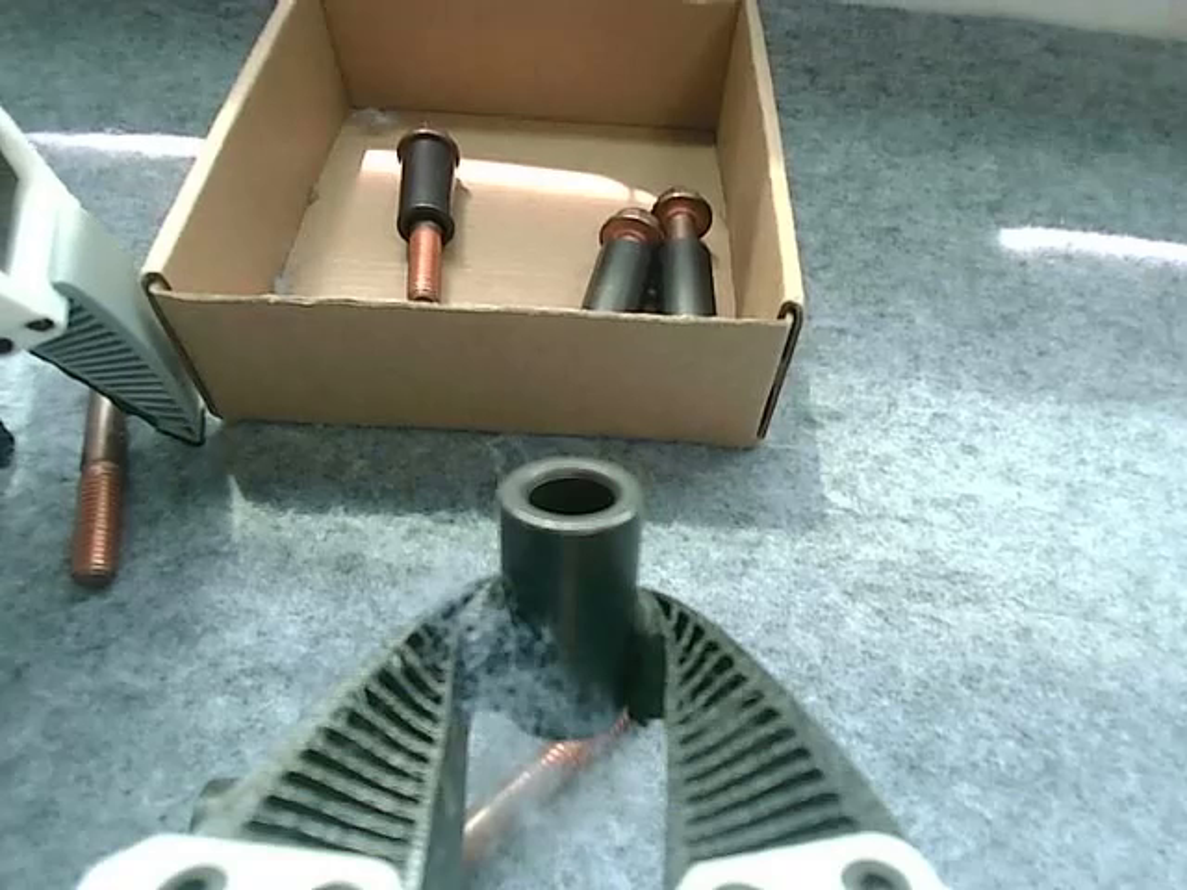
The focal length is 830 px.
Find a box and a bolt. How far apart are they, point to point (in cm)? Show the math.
Box: pixel (587, 106), depth: about 31.2 cm
Bolt: pixel (431, 156), depth: about 27.1 cm
Offset in the image plane: about 5.9 cm
Depth offset = 31.2 - 27.1 = 4.1 cm
Total distance = sqrt(offset in the image plane^2 + depth offset^2) = sqrt(5.9^2 + 4.1^2) = 7.2 cm
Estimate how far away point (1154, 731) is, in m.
0.191
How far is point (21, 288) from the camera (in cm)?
15.8
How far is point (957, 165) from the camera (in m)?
0.317
